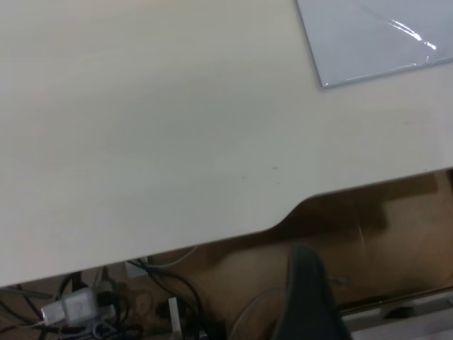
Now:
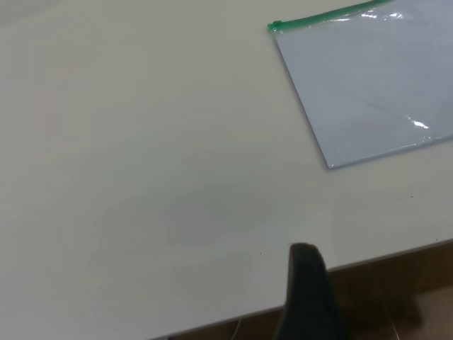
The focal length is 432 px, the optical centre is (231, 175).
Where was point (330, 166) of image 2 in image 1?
[324, 84]
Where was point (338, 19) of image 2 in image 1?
out of view
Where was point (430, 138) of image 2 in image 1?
[434, 58]
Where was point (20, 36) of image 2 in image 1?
out of view
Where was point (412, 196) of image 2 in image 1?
[406, 122]
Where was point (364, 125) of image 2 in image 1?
[365, 38]
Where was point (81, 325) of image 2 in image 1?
[56, 243]
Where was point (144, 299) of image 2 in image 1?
[121, 219]
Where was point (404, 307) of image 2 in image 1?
[372, 213]
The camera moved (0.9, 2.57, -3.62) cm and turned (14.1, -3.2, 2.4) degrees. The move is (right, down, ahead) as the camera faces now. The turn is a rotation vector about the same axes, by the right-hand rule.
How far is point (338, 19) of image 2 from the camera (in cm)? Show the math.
Same point in image 1: out of view, so can't triangulate
Depth ≈ 60.7 cm
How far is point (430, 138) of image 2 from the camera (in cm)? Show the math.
Same point in image 1: (434, 58)
Lens distortion: small
With the camera's turn undone = (434, 58) rotated by (-14.1, 3.2, -2.4) degrees = (453, 157)
Disparity in x = 453 − 430 = 23 px
Pixels from centre = 453 − 231 = 222 px
Depth = (focal length × move right − pixels from centre × move ahead) ÷ disparity = (432 × 0.9 − 222 × (-3.62)) ÷ 23 = (388.8 − (-803.64)) ÷ 23 = 1192.44 ÷ 23 = 51.8 cm
